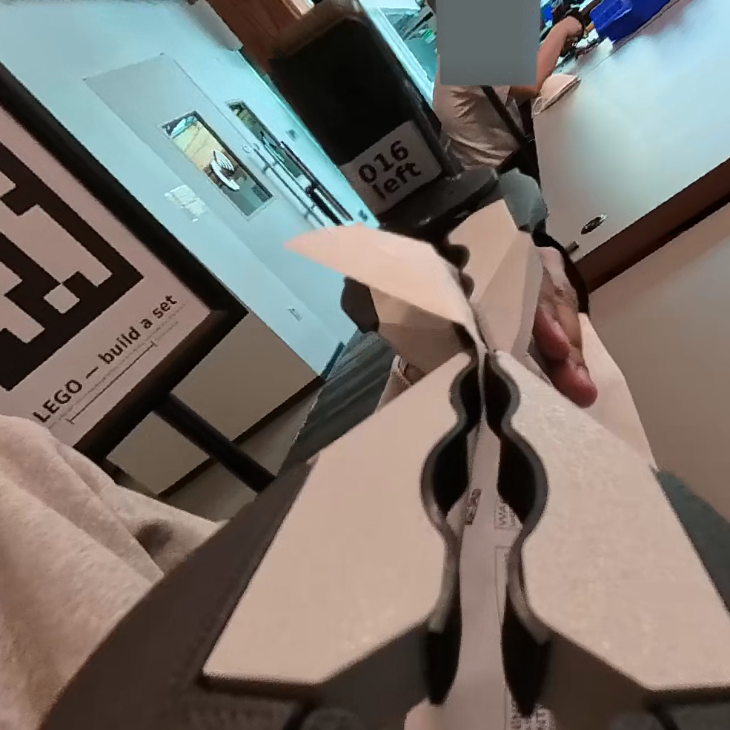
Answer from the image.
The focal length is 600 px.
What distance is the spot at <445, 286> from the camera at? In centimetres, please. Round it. 16 centimetres
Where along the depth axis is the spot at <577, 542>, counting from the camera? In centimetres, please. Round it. 8 centimetres
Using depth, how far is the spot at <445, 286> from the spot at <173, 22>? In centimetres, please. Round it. 635 centimetres
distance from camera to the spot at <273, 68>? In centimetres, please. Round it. 25 centimetres
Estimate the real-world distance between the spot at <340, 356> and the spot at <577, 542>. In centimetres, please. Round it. 473 centimetres
